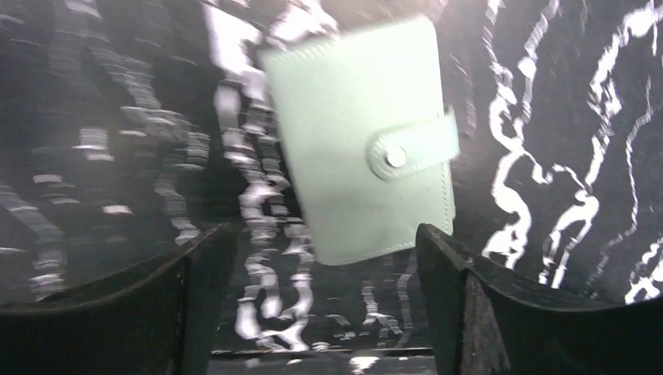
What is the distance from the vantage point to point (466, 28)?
0.553ft

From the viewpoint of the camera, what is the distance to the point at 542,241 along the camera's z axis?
212 millimetres

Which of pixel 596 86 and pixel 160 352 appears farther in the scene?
pixel 596 86

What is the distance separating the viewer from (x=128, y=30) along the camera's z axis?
0.538ft

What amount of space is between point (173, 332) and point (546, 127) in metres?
0.19

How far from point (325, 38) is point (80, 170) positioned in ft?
0.45

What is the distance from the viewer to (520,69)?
176 millimetres

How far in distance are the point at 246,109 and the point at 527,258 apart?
0.18 metres

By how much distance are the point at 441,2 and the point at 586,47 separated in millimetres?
77

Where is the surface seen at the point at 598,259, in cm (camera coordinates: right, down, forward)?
(16.4, 4.4, 21.8)

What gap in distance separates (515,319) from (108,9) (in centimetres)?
19.1

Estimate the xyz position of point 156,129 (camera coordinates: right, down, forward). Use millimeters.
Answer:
(-85, -28, 180)

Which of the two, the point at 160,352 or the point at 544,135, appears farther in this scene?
the point at 544,135

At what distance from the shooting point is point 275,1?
0.532 feet

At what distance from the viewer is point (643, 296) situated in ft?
0.75

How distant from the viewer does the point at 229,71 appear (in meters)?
0.17

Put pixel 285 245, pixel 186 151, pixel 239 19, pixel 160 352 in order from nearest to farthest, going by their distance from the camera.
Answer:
pixel 160 352 → pixel 239 19 → pixel 186 151 → pixel 285 245

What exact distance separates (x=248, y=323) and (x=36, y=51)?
0.17 meters

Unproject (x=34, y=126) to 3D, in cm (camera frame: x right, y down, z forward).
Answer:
(-14.1, -2.9, 17.7)

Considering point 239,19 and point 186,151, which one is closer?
point 239,19

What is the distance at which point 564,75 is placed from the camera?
0.583 feet

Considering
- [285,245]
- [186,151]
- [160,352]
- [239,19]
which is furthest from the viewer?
[285,245]

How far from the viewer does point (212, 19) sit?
0.538 ft
